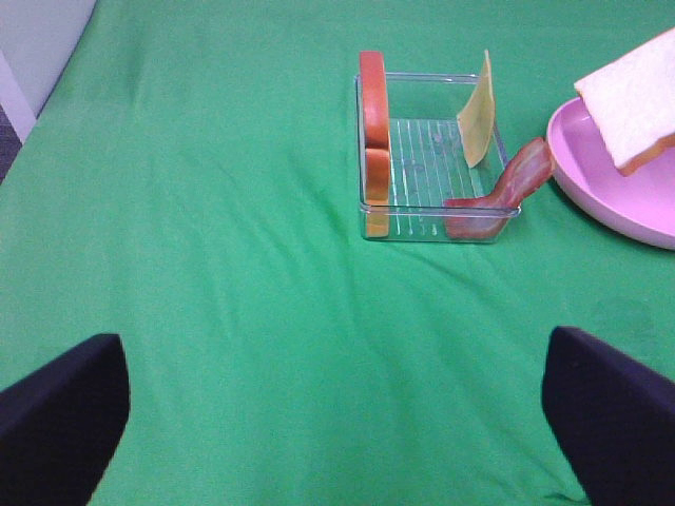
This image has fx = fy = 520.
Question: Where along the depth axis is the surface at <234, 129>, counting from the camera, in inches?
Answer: 21.6 in

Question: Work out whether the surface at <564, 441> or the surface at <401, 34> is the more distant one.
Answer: The surface at <401, 34>

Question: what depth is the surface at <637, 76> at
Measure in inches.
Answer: 17.3 in

